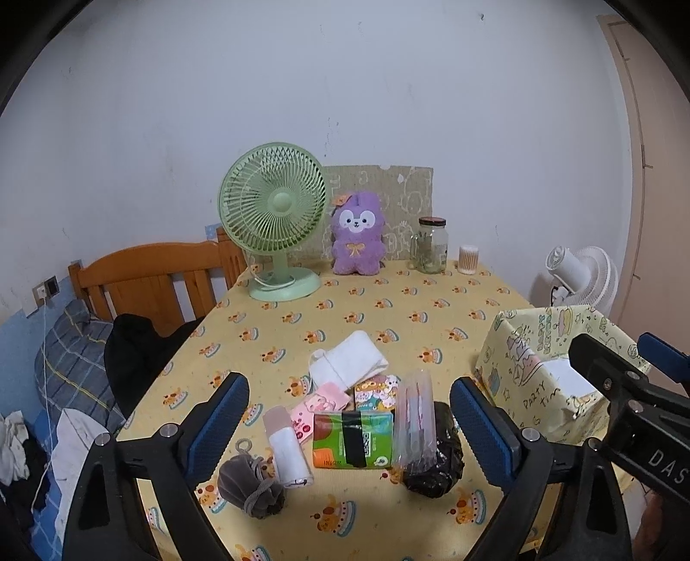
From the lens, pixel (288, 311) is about 20 inches away.
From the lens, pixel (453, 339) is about 16 inches away.
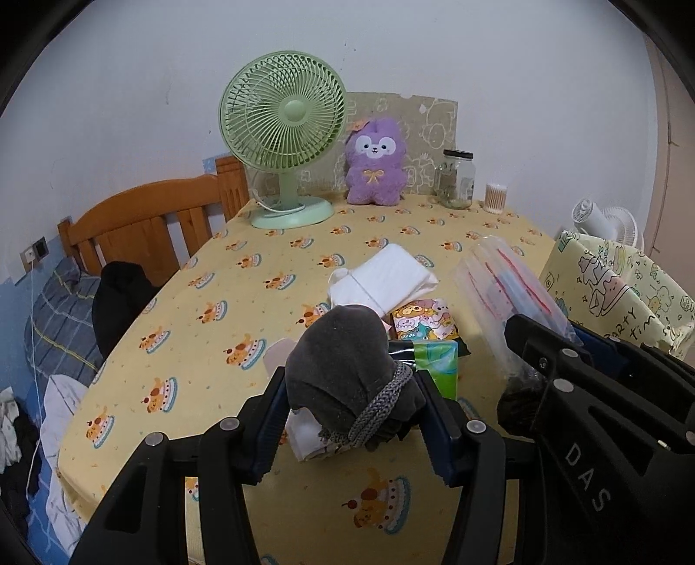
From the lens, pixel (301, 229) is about 18 inches away.
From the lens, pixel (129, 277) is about 22 inches away.
